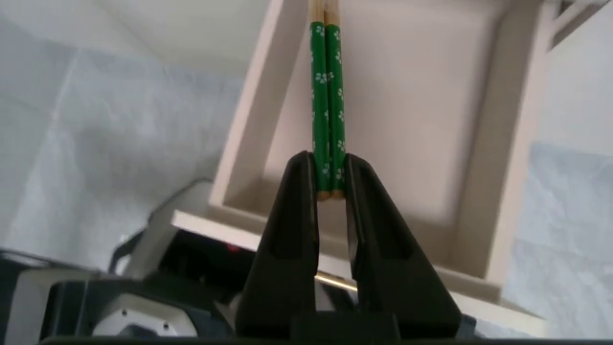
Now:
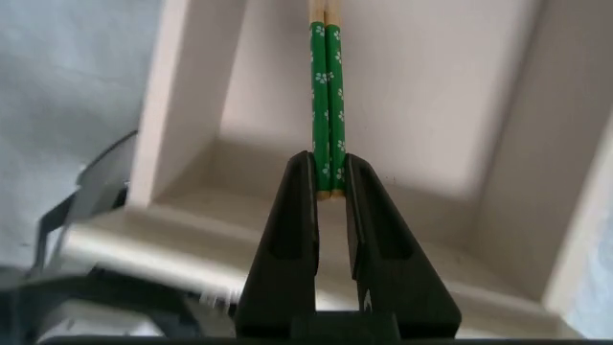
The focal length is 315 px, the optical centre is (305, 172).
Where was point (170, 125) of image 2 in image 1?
[238, 158]
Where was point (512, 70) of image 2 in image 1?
[470, 130]
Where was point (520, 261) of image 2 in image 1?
[474, 255]
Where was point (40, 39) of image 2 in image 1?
[131, 118]
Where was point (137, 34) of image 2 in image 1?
[201, 114]
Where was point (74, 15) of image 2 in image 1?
[157, 101]
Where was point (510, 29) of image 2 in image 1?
[465, 104]
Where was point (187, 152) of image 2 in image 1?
[243, 180]
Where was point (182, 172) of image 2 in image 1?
[239, 193]
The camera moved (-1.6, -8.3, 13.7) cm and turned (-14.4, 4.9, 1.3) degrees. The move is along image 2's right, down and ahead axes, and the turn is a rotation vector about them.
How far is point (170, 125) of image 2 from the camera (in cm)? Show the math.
Match in image 1: (238, 158)
Lens distortion: small
Corrected for the turn = (238, 158) rotated by (14.4, -4.9, -1.3) degrees = (204, 77)
Disparity in y = 77 - 125 = -48 px
Pixels from centre = 77 - 172 = -95 px
Depth = (focal length * move down - pixels from centre * move ahead) / disparity = (315 * (-8.3) - (-95) * 13.7) / (-48) = (-2614.5 - (-1301.5)) / (-48) = -1313 / (-48) = 27.4 cm
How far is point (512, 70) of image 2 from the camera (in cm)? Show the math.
Match in image 1: (470, 130)
Lens distortion: small
Corrected for the turn = (470, 130) rotated by (14.4, -4.9, -1.3) degrees = (445, 45)
Disparity in x = 445 - 512 = -67 px
Pixels from centre = 445 - 305 = 140 px
Depth = (focal length * move right - pixels from centre * move ahead) / disparity = (315 * (-1.6) - 140 * 13.7) / (-67) = (-504 - 1918) / (-67) = -2422 / (-67) = 36.1 cm
